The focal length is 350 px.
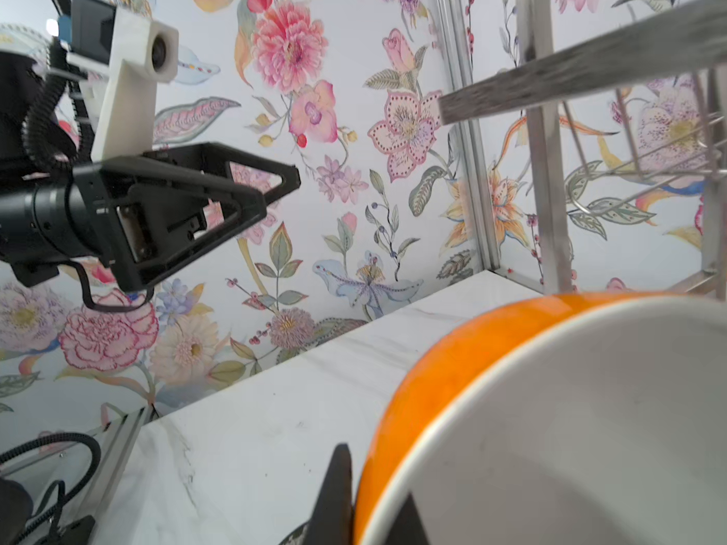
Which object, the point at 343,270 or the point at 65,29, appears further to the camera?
the point at 343,270

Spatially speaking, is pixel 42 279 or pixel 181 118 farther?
pixel 181 118

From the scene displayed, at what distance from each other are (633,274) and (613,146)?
16.8 cm

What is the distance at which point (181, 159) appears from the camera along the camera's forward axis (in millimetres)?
248

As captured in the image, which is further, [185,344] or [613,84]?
[185,344]

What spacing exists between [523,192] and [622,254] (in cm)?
19.5

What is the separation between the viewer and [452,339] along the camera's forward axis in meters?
0.082

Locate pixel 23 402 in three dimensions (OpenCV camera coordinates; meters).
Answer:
(-0.581, 0.209, 0.591)

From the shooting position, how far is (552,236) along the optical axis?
0.714ft

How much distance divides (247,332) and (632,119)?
67.5cm

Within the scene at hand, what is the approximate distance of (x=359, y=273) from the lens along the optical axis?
0.715 meters

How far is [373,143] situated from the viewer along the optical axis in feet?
2.151

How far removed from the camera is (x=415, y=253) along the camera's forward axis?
74.2cm

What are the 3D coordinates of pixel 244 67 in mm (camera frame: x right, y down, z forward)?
(-195, -315, 561)

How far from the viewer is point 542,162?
0.205 metres

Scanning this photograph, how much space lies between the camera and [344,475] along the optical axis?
7.9 cm

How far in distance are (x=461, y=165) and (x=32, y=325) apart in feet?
2.677

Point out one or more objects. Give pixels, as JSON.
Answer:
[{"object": "orange bowl", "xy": [441, 379]}]
